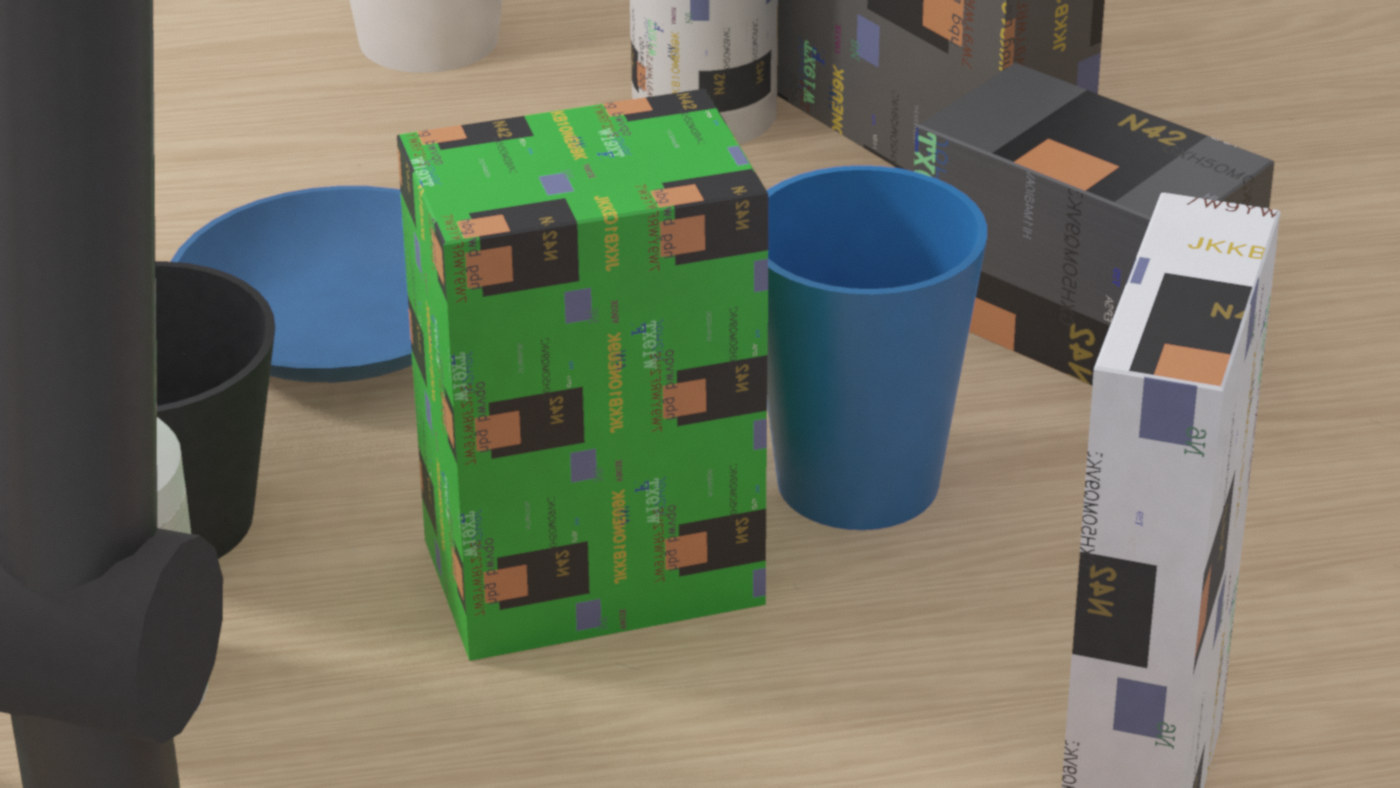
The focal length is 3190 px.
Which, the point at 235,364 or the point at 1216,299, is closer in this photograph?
the point at 1216,299

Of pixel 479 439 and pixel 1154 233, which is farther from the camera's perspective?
pixel 479 439

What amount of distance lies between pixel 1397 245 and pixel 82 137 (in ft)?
2.090

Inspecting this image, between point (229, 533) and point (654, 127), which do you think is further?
point (229, 533)

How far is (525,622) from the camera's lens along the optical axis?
1.022 meters

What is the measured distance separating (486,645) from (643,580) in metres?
0.055

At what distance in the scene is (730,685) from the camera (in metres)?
1.015

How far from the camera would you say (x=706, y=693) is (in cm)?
101.2

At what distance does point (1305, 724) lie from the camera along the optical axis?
99.8cm

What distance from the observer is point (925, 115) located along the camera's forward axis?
124.9 centimetres

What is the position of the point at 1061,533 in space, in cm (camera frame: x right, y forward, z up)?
(12.2, 108.0, -4.7)

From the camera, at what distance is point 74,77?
2.418 feet

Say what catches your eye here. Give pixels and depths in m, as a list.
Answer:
- cup (866, 346): 1.027 m

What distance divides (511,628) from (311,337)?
197 mm

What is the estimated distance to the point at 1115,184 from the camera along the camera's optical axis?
111.5 centimetres

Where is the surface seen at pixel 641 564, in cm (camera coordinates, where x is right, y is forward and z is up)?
(-1.9, 102.3, -5.5)

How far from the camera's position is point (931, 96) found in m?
1.241
